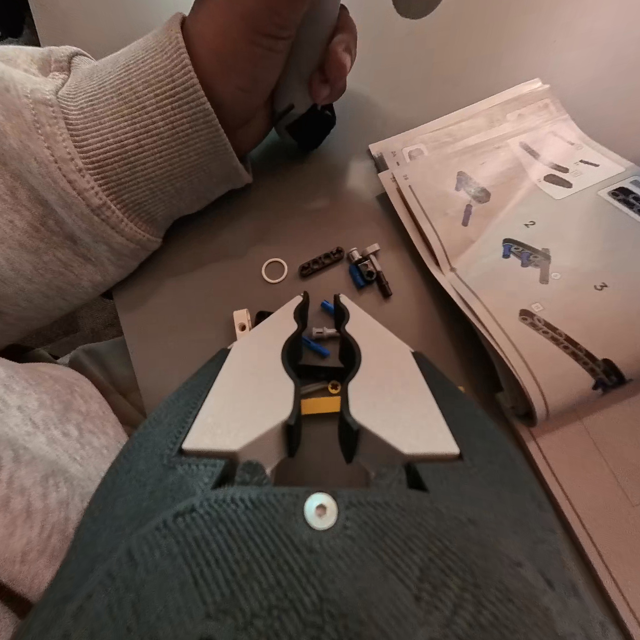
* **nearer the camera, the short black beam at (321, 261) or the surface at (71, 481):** The surface at (71, 481).
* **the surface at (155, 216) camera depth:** 16.0 centimetres.
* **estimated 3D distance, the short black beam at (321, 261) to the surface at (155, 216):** 9.9 centimetres.
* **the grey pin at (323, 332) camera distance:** 16.2 centimetres.
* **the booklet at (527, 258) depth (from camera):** 15.0 centimetres.
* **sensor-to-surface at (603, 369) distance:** 12.5 centimetres.
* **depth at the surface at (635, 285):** 13.1 centimetres.
